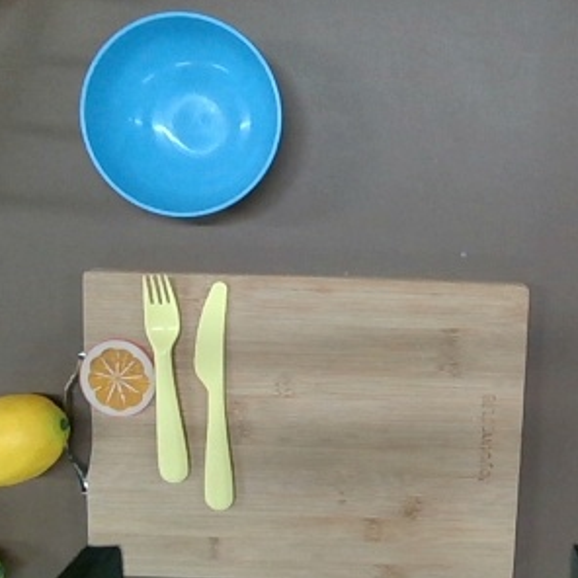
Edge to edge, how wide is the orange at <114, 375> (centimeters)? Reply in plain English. Edge to edge, the orange at <114, 375> spans 5.4 cm.
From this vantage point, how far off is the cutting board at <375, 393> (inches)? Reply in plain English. The cutting board at <375, 393> lies at roughly 22.4 in from the camera.
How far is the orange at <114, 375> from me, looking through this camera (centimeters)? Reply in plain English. The estimated depth of the orange at <114, 375> from the camera is 56.3 cm.
